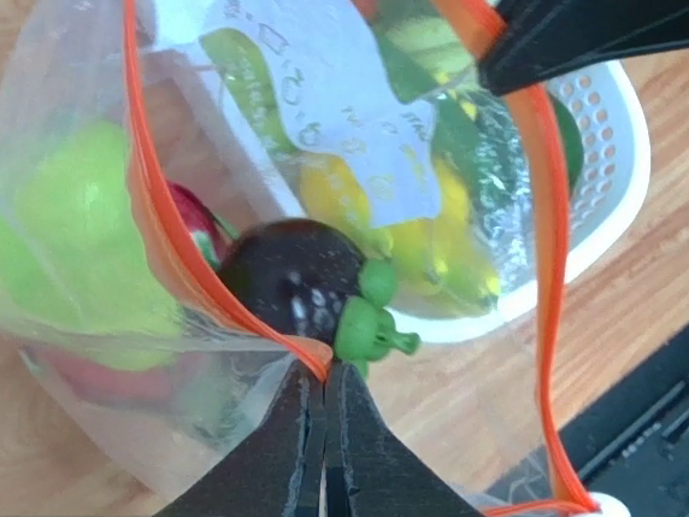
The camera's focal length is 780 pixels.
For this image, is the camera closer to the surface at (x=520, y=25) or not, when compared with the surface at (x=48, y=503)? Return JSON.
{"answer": true}
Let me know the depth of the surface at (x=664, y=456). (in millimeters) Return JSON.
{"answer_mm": 528}
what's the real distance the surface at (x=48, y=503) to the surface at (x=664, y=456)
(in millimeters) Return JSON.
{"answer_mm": 393}
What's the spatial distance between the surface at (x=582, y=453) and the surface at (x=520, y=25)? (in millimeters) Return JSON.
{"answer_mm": 386}
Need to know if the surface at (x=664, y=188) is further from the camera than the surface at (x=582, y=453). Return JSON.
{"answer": true}
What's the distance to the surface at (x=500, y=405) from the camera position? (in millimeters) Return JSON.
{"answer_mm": 488}
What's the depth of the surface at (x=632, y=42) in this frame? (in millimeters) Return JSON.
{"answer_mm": 198}
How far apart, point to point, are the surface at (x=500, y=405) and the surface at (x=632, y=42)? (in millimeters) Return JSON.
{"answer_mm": 326}
